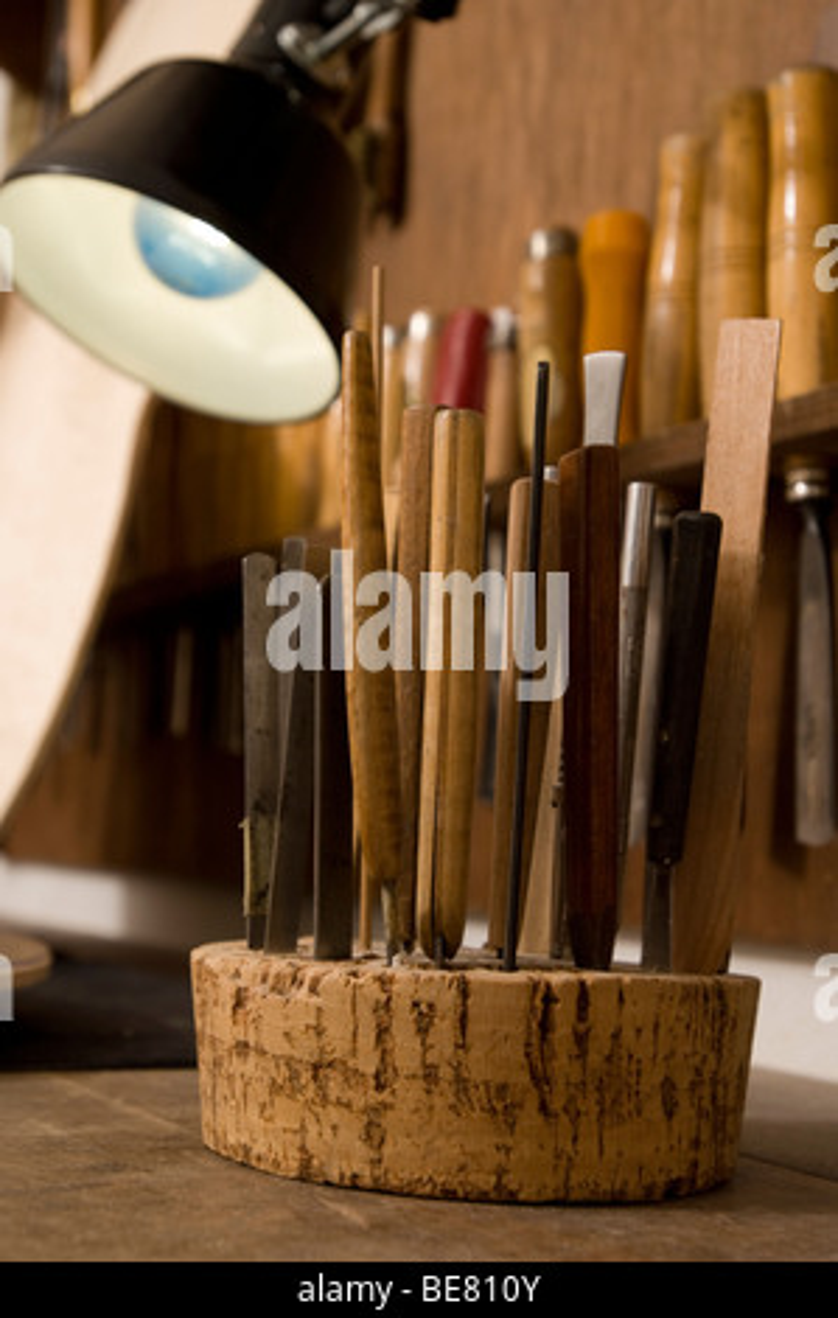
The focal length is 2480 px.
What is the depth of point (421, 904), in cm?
68.0
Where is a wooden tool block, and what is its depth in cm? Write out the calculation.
Location: (475, 1075)
Edges: (200, 1058), (744, 1092)
Apparent span = sqrt((744 - 200)**2 + (1092 - 1058)**2) = 545 px
Real span ~ 14.5 cm
Depth = focal length * real span / apparent span = 2480 * 14.5 / 545 = 66.0 cm
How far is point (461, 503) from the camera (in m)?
0.69
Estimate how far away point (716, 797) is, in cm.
70.5
